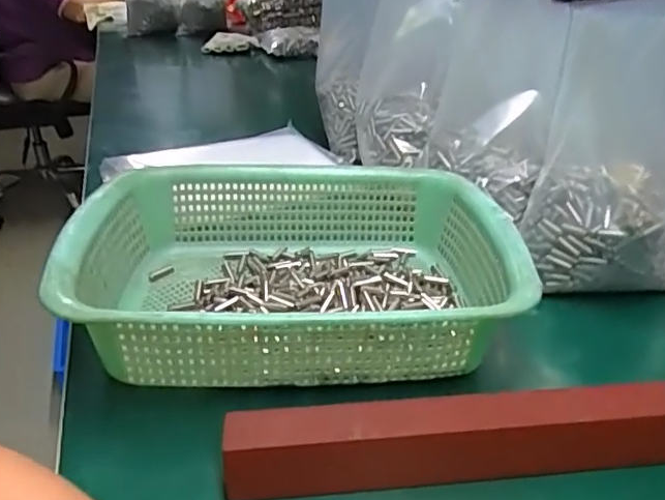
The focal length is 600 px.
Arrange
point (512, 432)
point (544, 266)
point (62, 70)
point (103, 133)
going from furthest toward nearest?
1. point (62, 70)
2. point (103, 133)
3. point (544, 266)
4. point (512, 432)

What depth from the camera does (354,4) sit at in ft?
2.345

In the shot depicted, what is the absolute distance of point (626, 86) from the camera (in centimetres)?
48.1

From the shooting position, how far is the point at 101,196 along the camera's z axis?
43.4 centimetres

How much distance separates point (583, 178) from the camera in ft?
1.552

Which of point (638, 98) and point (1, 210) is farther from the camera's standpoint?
point (1, 210)

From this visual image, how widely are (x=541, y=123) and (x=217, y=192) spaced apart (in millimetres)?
292

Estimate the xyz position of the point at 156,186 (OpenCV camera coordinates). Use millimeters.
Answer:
(-142, -51, 491)

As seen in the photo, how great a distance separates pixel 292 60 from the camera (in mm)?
1330

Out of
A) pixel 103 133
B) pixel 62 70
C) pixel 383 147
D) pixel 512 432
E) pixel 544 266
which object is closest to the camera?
pixel 512 432

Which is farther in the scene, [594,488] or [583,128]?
[583,128]

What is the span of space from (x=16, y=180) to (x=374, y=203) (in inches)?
89.45

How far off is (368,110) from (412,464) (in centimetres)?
43.3

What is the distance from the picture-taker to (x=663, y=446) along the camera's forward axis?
321 mm

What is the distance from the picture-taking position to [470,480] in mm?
318

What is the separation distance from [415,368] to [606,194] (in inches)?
8.48

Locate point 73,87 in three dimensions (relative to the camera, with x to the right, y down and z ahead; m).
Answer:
(-0.882, -0.556, 2.081)

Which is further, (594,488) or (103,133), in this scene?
(103,133)

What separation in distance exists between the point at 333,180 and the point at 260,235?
8.0 centimetres

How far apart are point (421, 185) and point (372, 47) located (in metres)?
0.244

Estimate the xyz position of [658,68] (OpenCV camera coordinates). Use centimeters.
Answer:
(26.3, -14.6, 46.9)

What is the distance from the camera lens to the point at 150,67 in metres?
1.426

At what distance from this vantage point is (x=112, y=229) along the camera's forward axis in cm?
44.3
